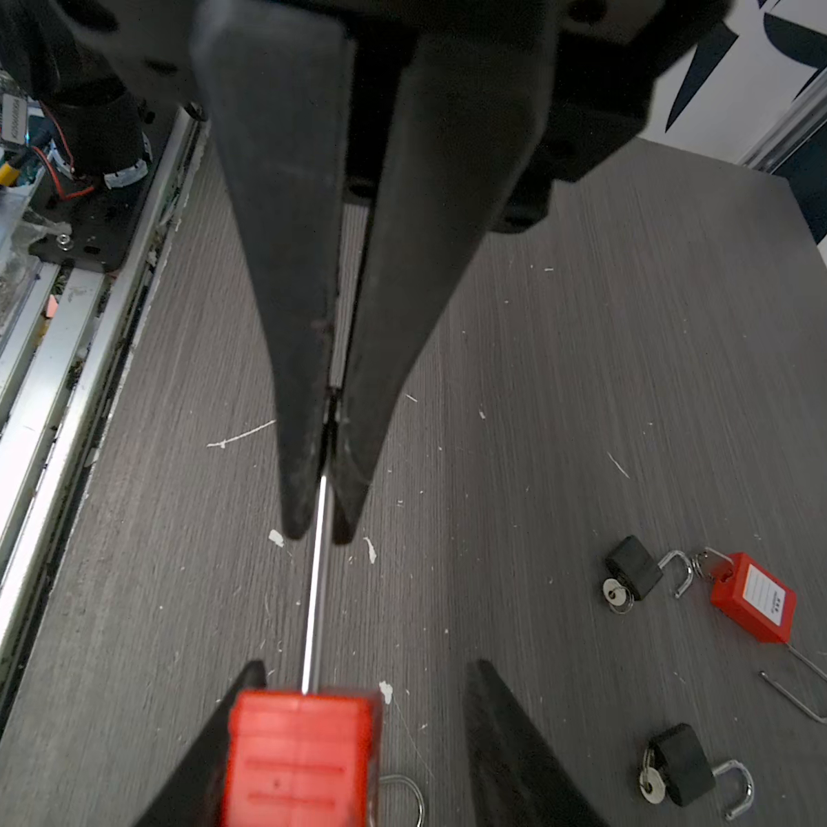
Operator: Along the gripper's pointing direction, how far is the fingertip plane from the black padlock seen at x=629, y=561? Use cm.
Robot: 18.4 centimetres.
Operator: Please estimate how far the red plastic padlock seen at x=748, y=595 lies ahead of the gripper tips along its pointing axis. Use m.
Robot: The red plastic padlock seen at x=748, y=595 is 0.172 metres ahead.
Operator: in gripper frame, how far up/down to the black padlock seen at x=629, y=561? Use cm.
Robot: The TCP, moving up or down in the end effector's frame to center on the black padlock seen at x=629, y=561, needs to go 14.3 centimetres down.
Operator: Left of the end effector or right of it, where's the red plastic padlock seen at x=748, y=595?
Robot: Right, that's it.
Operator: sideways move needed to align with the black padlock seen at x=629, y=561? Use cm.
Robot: Best guess: 18.4 centimetres right.
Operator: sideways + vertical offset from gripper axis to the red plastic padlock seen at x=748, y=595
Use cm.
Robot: To center the red plastic padlock seen at x=748, y=595 on the tool axis, the gripper moves 26.6 centimetres right and 16.2 centimetres down.
